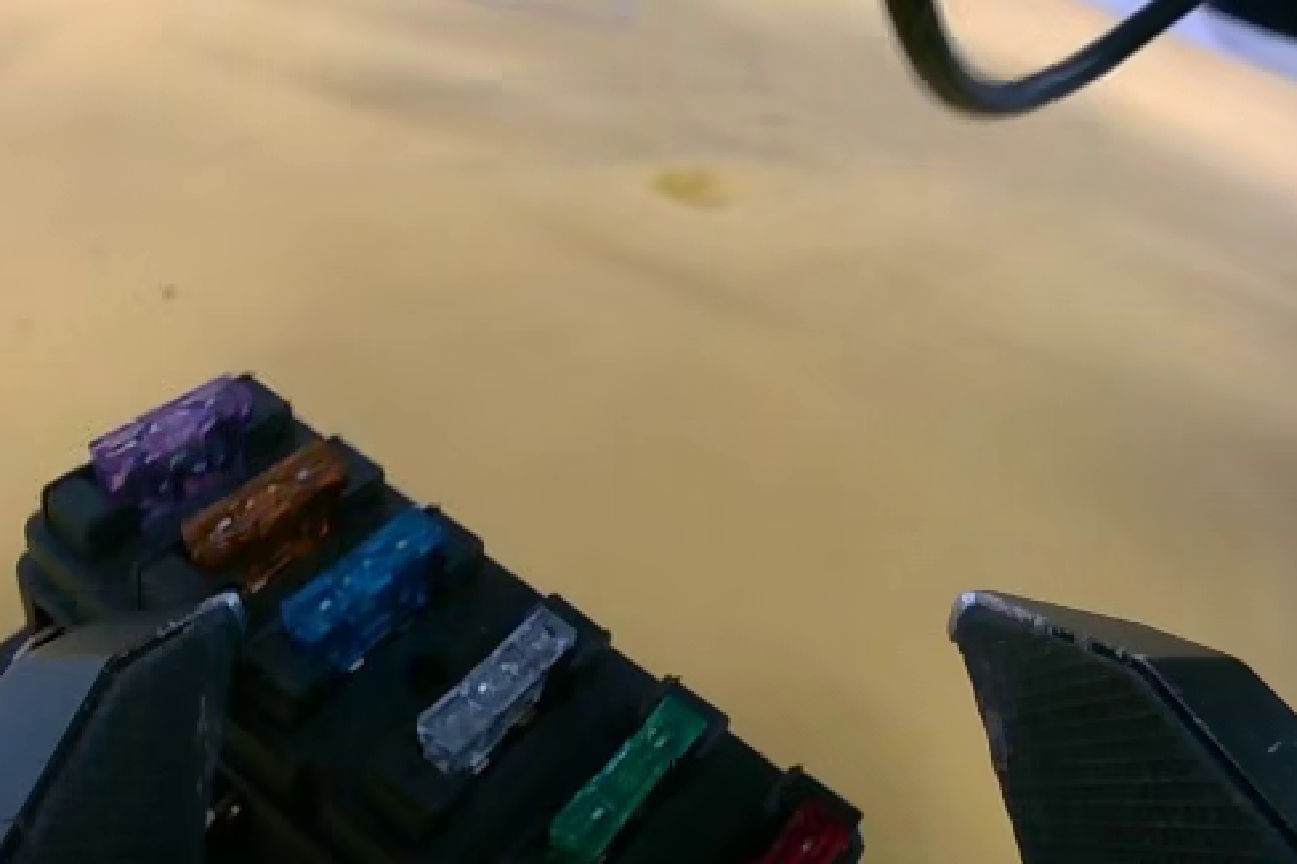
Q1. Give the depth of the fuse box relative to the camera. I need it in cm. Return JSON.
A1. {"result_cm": 10.3}

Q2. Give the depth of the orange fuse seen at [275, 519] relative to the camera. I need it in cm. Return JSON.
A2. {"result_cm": 11.9}

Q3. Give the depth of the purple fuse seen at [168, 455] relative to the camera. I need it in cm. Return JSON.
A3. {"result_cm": 12.4}

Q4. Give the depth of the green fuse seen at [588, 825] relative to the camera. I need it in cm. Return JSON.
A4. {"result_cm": 10.1}

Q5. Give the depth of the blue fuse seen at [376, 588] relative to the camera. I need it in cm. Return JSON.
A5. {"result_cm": 11.4}

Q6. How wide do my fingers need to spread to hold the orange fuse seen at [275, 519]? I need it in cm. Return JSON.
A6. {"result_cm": 1.0}

